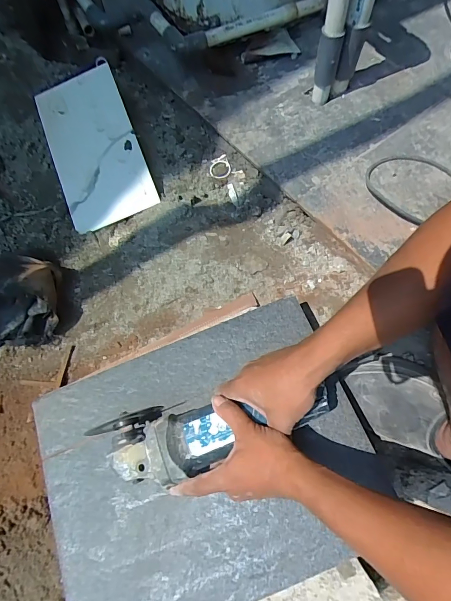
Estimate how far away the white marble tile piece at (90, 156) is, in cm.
69.4
